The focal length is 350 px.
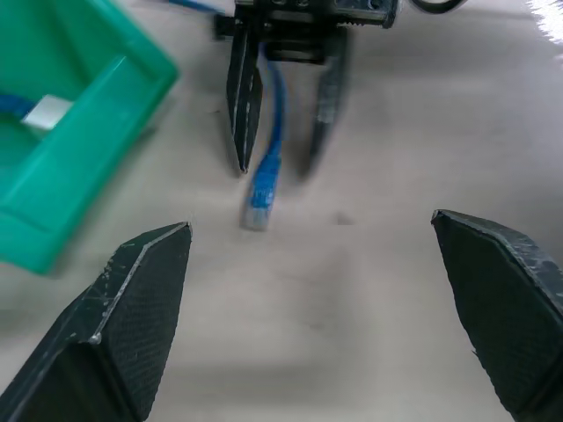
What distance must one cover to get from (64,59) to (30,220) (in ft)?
0.29

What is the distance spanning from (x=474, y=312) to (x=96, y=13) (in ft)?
0.62

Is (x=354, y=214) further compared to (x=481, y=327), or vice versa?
(x=354, y=214)

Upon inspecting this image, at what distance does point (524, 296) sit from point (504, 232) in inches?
0.65

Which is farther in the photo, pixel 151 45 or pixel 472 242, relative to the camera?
pixel 151 45

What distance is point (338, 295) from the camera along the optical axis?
14.3 cm

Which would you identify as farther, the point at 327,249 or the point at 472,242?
the point at 327,249

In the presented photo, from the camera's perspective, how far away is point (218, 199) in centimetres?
17.0

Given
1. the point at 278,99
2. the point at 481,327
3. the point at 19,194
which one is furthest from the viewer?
the point at 278,99

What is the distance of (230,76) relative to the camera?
177 millimetres

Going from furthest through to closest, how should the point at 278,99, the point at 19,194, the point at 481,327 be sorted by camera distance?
the point at 278,99
the point at 19,194
the point at 481,327

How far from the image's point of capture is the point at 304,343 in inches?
5.22

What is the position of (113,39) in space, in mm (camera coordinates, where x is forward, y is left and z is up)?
(165, 81, 84)

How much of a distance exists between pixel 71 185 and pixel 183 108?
7.4 cm

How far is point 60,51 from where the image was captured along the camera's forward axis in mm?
175

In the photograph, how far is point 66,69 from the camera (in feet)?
0.59

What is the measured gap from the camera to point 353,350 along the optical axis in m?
0.13

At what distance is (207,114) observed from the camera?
0.642 feet

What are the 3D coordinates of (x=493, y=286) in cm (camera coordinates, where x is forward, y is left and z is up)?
(7.3, -4.5, -1.6)

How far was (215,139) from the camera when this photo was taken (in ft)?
0.61

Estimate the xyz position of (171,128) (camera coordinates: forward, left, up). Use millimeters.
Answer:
(191, 61, 46)

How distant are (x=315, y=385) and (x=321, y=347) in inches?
0.55
